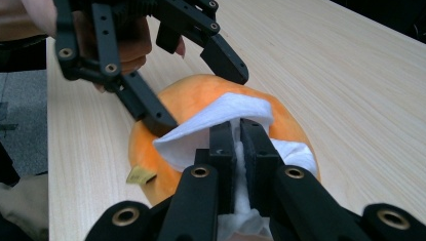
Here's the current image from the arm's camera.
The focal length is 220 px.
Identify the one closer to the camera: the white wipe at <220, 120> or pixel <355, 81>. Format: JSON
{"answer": "white wipe at <220, 120>"}

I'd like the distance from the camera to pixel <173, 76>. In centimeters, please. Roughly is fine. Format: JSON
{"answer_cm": 32}

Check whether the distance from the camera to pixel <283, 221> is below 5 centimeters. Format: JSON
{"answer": false}

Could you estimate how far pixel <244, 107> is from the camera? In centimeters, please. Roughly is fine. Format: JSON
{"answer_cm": 11}

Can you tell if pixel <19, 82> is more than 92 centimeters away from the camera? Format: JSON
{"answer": true}

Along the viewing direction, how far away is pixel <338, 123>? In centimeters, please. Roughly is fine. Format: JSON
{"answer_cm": 26}

